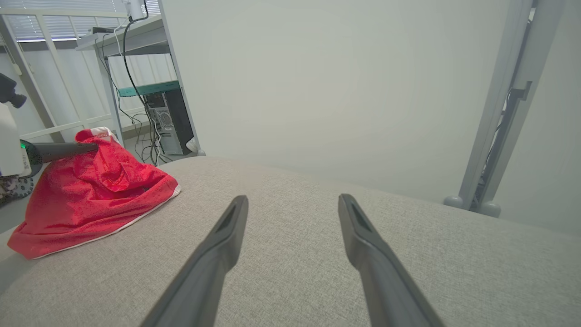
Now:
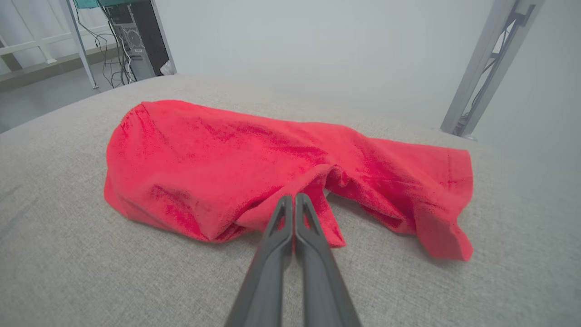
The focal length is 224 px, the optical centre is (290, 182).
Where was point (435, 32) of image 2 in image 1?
[437, 109]
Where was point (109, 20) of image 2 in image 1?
[145, 105]
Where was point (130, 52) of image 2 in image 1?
[161, 130]
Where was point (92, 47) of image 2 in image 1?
[128, 125]
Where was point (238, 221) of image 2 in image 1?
out of view
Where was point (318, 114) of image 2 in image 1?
[333, 197]
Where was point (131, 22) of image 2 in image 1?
[164, 106]
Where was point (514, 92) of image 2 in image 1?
[530, 158]
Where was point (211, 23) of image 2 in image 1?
[232, 109]
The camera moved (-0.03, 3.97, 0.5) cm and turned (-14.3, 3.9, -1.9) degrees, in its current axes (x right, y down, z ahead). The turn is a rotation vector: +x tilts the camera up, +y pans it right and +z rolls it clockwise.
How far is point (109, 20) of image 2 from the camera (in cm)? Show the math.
Match in image 1: (145, 105)
Lens distortion: too large to triangulate
Depth by eye ~ 114.9 cm
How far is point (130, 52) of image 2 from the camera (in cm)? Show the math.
Match in image 1: (161, 130)
Lens distortion: small
Without the rotation = (161, 130) rotated by (14.3, -3.9, 1.9) degrees = (128, 56)
Shift in y = 56 - 52 = 4 px, too small to triangulate
Depth by eye ~ 128.0 cm
